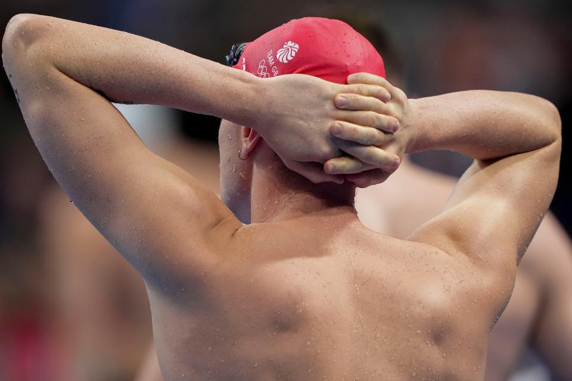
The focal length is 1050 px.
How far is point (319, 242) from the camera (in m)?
1.26
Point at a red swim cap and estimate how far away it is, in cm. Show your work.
Pixel: (311, 52)
Endpoints: (243, 50), (378, 53)
Size in the image = sqrt((378 - 243)^2 + (53 - 50)^2) = 135 px
True size: about 16.5 cm
Distance from the camera = focal length * true size / size in the image = 1050 * 16.5 / 135 = 128.3 cm
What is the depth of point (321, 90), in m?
1.22
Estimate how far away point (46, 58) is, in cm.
118.3
